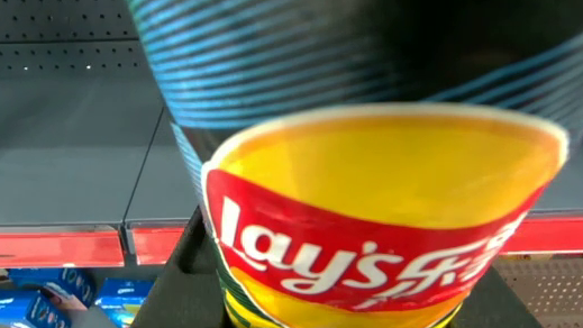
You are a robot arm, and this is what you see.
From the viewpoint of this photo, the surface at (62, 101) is 0.548 m away.
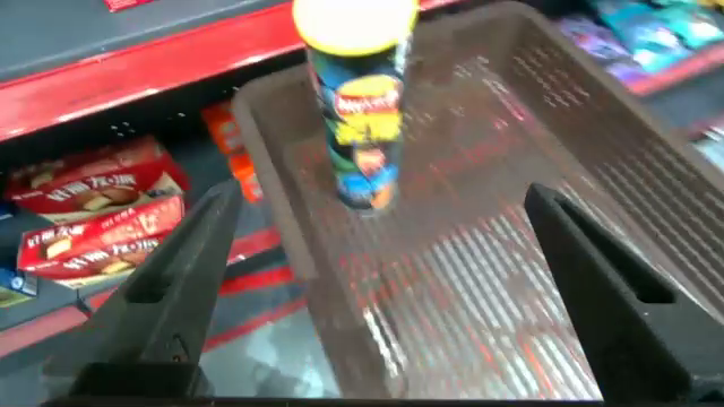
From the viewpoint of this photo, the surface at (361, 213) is 0.410 m away.
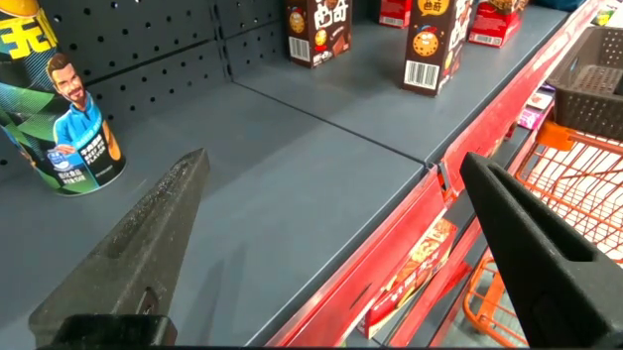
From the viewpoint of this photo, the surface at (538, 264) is 0.081 m away.
